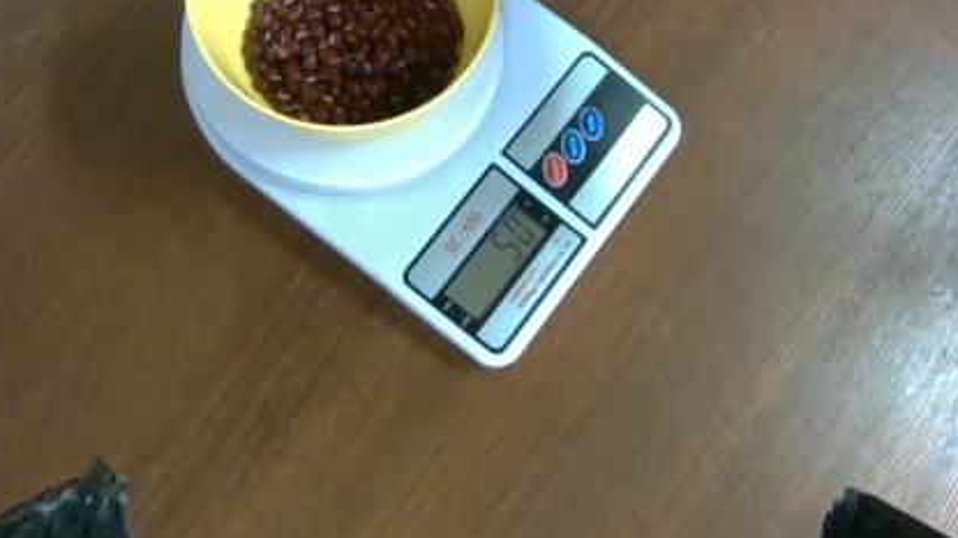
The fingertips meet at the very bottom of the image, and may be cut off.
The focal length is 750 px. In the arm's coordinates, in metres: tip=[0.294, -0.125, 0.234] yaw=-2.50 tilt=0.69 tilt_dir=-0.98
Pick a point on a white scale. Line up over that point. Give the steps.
White scale: at (472, 206)
Where the gripper would land: (458, 466)
Error right in the picture ≈ 0.004 m
Error up in the picture ≈ 0.113 m
Picture right, in the arm's axes = (cos(yaw), sin(yaw)) = (cos(-2.50), sin(-2.50)) = (-0.801, -0.598)
Picture up, in the arm's axes = (-sin(yaw), cos(yaw)) = (0.598, -0.801)
Move = error right * picture right + error up * picture up = 0.004 * (-0.801, -0.598) + 0.113 * (0.598, -0.801) = (0.064, -0.093) m
Goal = tip + move = (0.294, -0.125) + (0.064, -0.093) = (0.358, -0.218) m
Length of the move = sqrt(0.064^2 + (-0.093)^2) = 0.113 m
Already lined up (within 0.02 m)? 0.113 >= 0.02, so no
